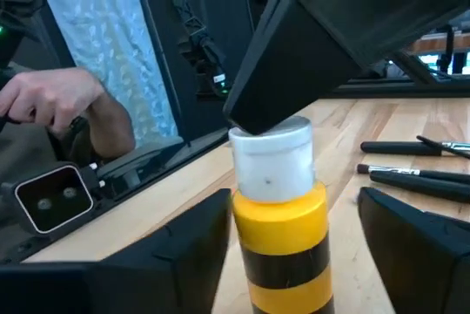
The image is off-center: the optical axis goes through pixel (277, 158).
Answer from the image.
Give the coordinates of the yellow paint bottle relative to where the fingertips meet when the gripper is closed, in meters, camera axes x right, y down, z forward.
(-0.009, -0.003, -0.026)
